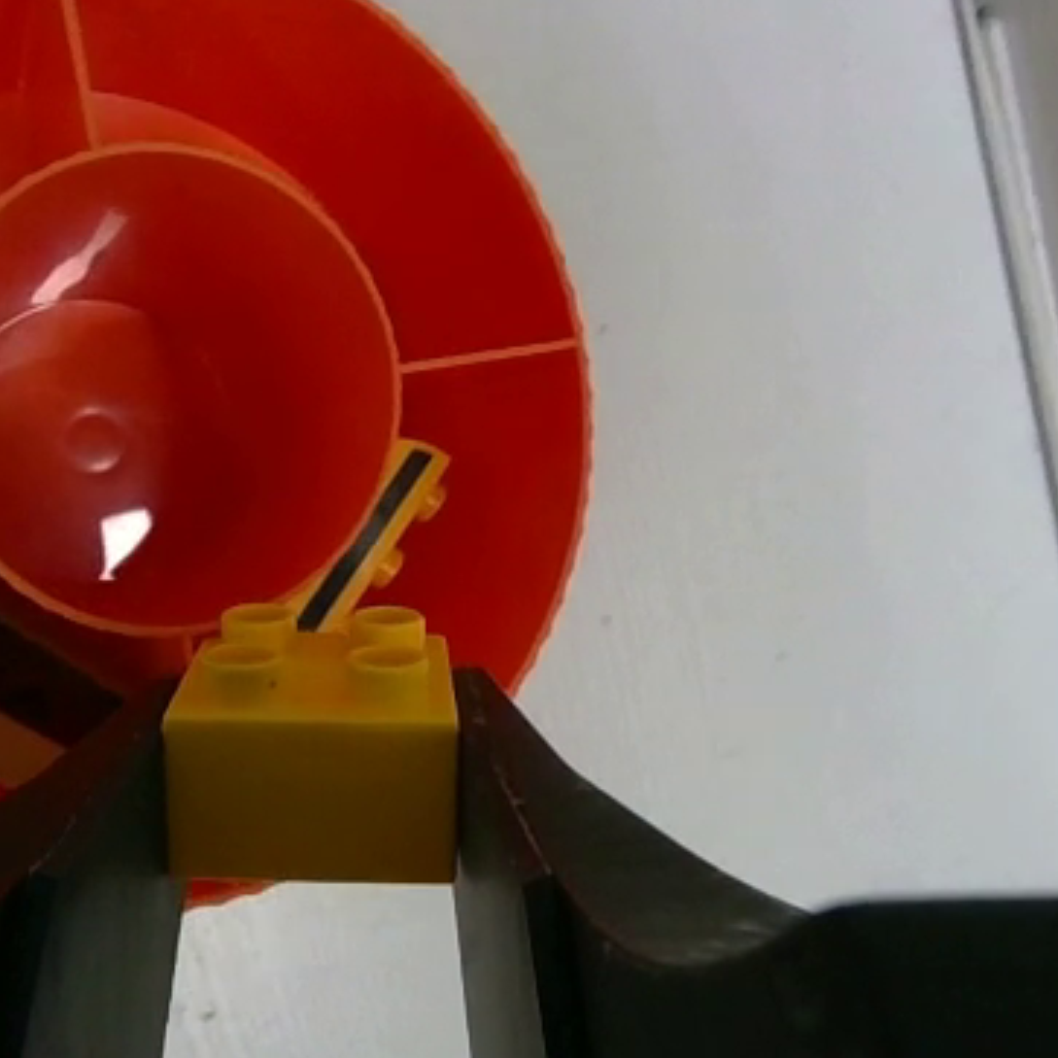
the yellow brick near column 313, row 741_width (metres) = 0.03
